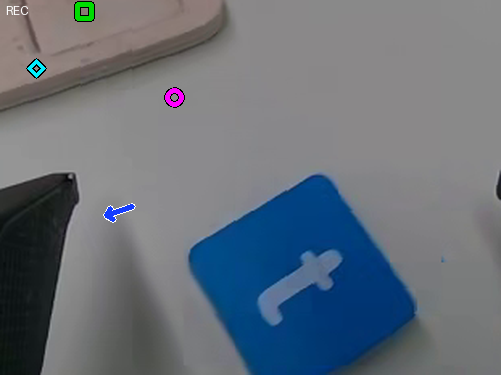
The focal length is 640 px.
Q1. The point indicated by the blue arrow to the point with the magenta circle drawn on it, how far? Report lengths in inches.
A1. Around 1.1 inches.

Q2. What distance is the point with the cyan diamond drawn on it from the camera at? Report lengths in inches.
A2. About 5.2 inches from the camera.

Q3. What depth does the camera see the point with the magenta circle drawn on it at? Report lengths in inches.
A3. Around 5.3 inches.

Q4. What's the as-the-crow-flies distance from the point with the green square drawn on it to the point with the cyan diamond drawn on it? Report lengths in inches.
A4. Close to 0.7 inches.

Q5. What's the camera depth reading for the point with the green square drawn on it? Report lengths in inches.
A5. 5.4 inches.

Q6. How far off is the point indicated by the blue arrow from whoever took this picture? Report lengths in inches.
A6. The depth is 5.0 inches.

